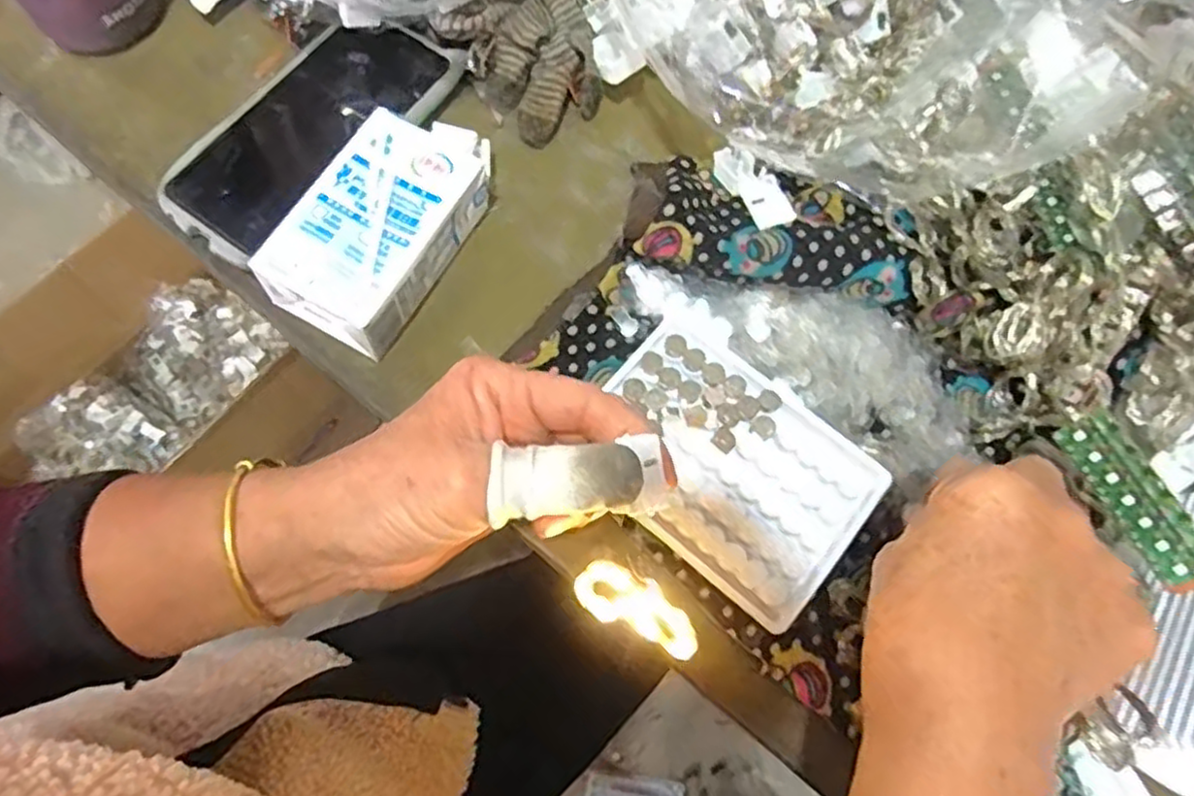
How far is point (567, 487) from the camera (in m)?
0.23
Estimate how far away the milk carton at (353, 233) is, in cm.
36.1
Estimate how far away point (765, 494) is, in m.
0.33
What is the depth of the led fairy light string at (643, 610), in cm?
26.9
